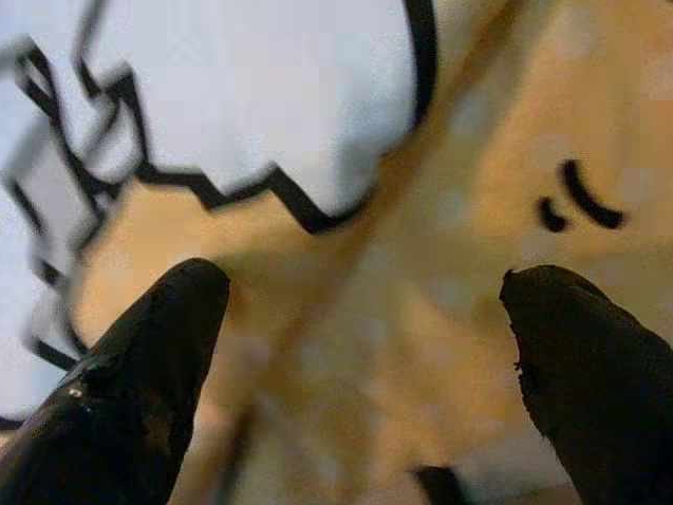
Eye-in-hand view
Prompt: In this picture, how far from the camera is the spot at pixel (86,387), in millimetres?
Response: About 60 millimetres.

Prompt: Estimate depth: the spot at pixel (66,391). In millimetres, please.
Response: About 60 millimetres.

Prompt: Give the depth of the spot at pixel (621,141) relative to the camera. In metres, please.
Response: About 0.094 metres.

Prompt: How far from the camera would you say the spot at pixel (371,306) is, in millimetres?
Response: About 122 millimetres.

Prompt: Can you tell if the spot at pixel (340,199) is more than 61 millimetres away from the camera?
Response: Yes.

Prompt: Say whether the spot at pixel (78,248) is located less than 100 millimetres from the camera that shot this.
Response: No.

